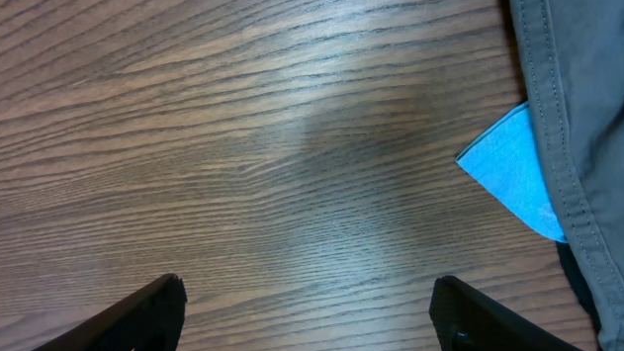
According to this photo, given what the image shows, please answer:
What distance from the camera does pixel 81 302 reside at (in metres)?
0.262

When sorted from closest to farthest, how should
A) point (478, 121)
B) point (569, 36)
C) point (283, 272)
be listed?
point (569, 36) → point (478, 121) → point (283, 272)

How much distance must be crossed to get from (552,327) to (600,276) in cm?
5.4

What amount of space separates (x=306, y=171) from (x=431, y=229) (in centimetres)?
8.3

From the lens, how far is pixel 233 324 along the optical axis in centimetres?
24.3

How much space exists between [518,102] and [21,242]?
0.357 m

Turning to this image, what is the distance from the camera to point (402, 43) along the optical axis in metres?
0.160

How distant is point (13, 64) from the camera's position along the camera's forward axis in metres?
0.197

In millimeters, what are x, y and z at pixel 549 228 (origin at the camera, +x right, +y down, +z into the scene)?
(131, 30, 178)

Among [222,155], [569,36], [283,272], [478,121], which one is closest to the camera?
[569,36]

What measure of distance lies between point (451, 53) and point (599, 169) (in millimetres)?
89

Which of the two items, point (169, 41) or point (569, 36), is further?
point (169, 41)

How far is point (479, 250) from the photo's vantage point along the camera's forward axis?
0.192 metres

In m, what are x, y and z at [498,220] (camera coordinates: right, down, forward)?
(0.107, 0.026, 0.184)

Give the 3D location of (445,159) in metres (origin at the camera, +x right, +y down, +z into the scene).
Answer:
(0.073, -0.009, 0.177)

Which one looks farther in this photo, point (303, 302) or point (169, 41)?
point (303, 302)

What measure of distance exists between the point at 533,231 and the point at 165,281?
0.630 ft

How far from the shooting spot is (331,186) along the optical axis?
0.193 metres

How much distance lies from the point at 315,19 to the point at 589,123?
0.138 metres

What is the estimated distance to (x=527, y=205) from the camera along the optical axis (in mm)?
176

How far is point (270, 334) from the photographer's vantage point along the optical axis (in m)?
0.241

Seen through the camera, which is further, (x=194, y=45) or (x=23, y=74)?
(x=23, y=74)

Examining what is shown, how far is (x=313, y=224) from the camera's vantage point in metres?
0.203
